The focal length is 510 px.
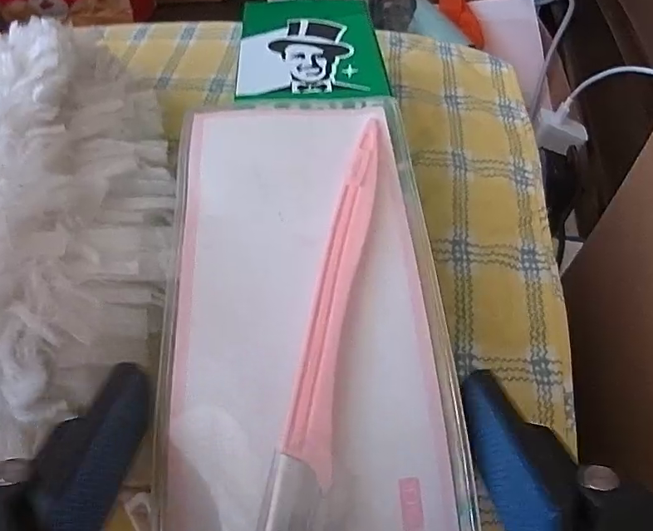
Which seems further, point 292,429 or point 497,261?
point 497,261

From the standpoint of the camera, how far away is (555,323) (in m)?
0.17

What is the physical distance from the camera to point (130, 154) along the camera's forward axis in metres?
0.15

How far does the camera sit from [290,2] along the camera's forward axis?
20.2cm

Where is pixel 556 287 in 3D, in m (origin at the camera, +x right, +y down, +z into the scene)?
(0.086, 0.009, 0.177)

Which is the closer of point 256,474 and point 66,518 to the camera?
point 66,518

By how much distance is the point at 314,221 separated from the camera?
0.13m

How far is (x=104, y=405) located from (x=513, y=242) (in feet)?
0.51

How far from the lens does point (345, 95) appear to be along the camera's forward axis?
0.17 metres

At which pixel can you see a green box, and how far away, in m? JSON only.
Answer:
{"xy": [314, 50], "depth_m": 0.182}

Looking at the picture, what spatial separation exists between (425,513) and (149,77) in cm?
23.1

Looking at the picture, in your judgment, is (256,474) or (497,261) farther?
(497,261)

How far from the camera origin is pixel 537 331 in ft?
0.55

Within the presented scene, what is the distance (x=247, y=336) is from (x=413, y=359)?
0.04 meters

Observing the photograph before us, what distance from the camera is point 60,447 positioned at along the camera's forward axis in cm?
7.7

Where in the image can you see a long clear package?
(235, 266)

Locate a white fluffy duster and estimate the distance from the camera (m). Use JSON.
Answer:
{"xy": [19, 216], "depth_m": 0.113}

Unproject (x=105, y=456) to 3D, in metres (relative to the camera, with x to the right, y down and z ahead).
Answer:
(-0.040, 0.035, 0.083)

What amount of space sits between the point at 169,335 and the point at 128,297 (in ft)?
0.05

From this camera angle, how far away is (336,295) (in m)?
0.12
